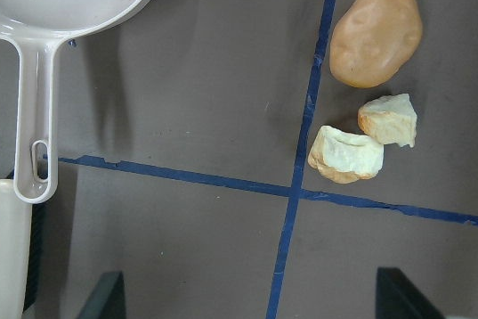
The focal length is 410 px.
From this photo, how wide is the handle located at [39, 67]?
2.8 cm
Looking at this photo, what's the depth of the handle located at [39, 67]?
31.9 cm
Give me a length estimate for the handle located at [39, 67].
12.3 cm
